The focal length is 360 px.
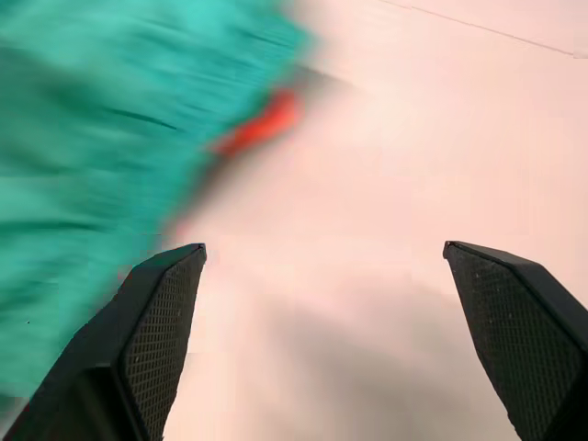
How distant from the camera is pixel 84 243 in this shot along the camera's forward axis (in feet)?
0.499

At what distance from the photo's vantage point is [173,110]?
0.179 m

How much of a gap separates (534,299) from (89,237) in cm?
15.7

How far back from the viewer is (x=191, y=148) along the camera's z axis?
0.586 ft

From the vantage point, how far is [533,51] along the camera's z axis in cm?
22.9

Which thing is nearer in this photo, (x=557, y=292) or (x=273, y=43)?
(x=557, y=292)

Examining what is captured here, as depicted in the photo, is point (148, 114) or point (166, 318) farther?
point (148, 114)

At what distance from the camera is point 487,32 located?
238mm

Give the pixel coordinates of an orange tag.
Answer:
(261, 123)

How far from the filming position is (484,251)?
0.280 ft

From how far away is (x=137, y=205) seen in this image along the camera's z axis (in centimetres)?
16.4

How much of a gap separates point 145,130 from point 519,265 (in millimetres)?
161

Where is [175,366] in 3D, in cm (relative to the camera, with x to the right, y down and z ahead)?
(-2.4, 3.0, 7.5)

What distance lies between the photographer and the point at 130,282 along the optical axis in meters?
0.071

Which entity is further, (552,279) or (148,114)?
(148,114)

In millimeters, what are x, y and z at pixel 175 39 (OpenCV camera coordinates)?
(-61, -94, 187)
